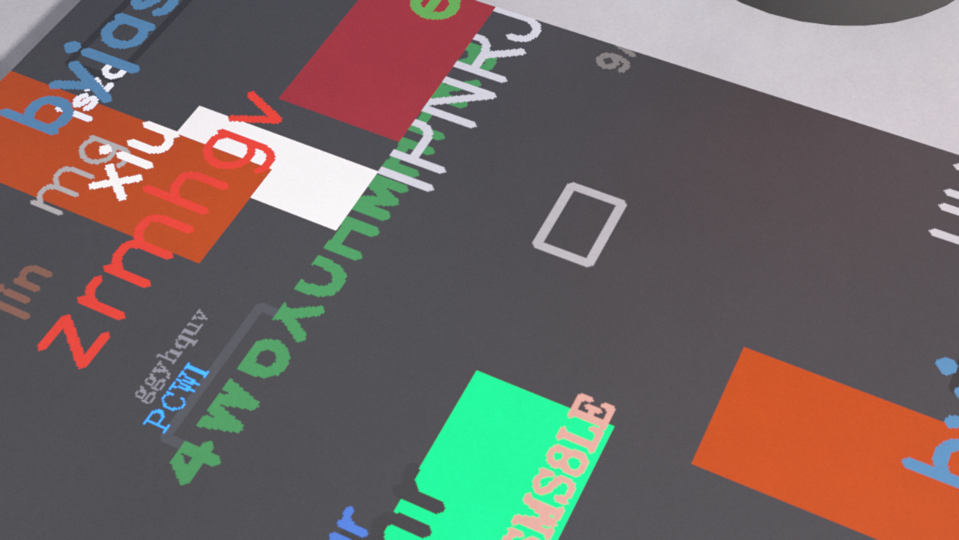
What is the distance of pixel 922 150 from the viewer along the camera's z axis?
0.249m

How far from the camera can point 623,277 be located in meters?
0.232

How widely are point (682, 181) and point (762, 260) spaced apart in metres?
0.022

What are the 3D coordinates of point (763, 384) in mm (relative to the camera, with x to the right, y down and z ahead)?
(46, 19, 219)

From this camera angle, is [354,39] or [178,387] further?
[354,39]

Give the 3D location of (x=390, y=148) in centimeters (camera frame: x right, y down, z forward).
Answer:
(-1.7, -2.3, 25.2)

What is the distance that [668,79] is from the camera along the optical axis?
0.262 meters

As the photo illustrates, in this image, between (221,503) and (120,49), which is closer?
(221,503)

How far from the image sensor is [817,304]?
0.228 metres

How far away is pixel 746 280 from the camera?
232mm

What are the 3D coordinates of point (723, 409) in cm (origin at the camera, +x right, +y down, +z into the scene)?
(3.9, 2.2, 21.6)

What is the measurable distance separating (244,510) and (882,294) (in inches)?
4.40

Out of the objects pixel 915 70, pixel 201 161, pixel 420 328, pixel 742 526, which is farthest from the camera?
pixel 915 70

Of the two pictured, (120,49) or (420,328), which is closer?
(420,328)

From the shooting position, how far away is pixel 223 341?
22.5 centimetres

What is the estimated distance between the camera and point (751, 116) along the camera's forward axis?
0.838 ft

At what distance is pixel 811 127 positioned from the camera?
25.3cm

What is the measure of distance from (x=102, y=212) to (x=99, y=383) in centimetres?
3.7

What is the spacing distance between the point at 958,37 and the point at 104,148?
175 millimetres

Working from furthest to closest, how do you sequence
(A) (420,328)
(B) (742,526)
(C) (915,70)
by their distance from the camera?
(C) (915,70), (A) (420,328), (B) (742,526)

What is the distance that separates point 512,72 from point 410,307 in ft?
0.195

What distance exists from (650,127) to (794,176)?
0.093 feet

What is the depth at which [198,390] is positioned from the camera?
220 millimetres
